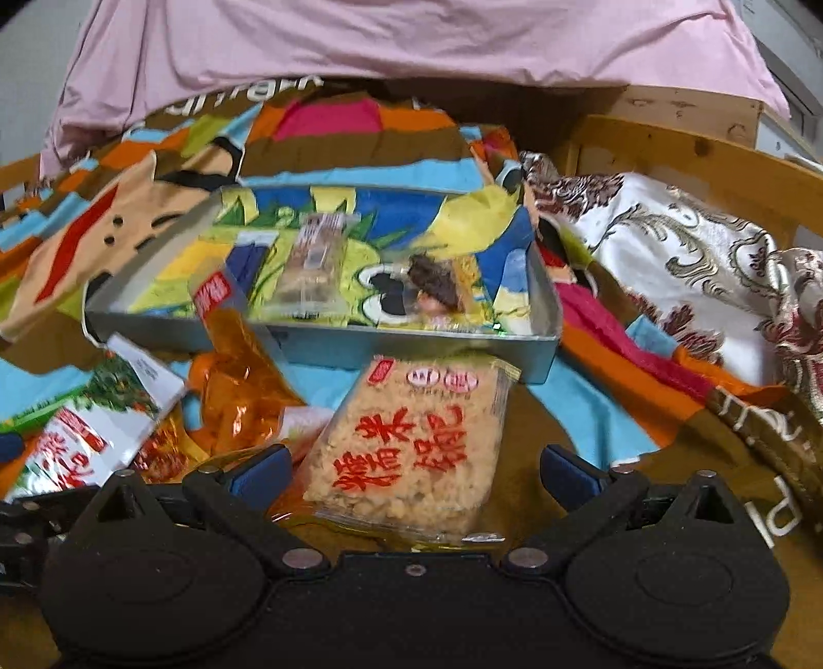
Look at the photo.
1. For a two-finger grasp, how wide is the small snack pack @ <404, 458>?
6.8 centimetres
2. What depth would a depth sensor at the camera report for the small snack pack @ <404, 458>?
13.9 centimetres
